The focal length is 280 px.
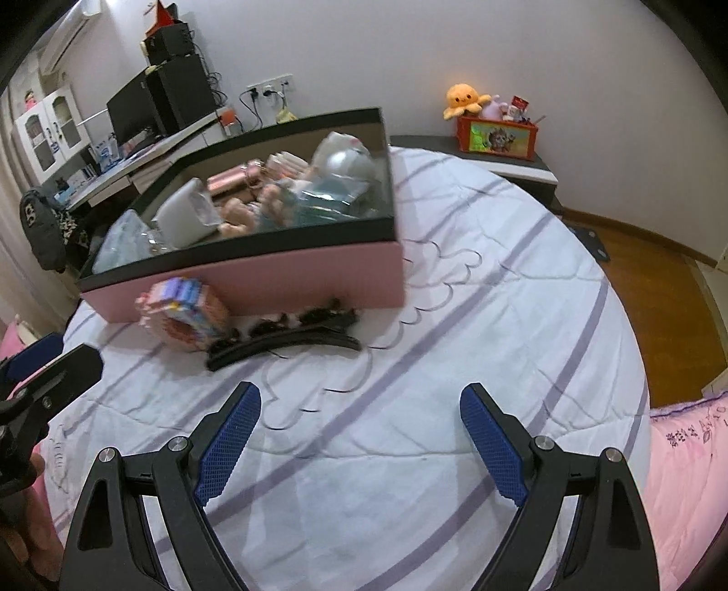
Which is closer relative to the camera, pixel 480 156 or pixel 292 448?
pixel 292 448

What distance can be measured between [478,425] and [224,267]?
139mm

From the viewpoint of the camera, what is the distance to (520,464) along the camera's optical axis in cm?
6.1

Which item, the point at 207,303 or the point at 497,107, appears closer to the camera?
the point at 207,303

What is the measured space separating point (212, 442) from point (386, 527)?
2.99 inches

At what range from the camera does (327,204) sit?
0.454ft

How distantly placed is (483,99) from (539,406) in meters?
1.152

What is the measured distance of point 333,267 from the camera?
13.5cm

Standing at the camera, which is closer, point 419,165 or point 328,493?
point 328,493

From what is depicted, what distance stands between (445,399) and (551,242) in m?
0.145

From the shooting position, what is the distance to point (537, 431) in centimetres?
10.1

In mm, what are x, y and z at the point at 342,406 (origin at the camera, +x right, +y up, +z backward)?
(-7, -44, -126)

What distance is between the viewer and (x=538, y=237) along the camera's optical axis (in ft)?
0.564

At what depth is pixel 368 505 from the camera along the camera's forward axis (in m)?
0.097

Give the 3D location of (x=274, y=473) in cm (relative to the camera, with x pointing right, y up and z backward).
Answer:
(-3.9, -7.4, -11.0)

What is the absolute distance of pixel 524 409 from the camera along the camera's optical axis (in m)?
0.108

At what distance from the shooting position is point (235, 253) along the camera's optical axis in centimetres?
13.0

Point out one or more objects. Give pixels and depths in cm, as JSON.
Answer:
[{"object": "round bed cover", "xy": [478, 282], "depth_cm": 15.6}, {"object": "white mug", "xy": [184, 214], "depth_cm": 20.3}, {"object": "red bin", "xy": [496, 132], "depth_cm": 82.8}, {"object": "black hair clip", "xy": [291, 341], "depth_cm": 14.9}, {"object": "orange plush octopus", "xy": [464, 98], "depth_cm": 78.0}]
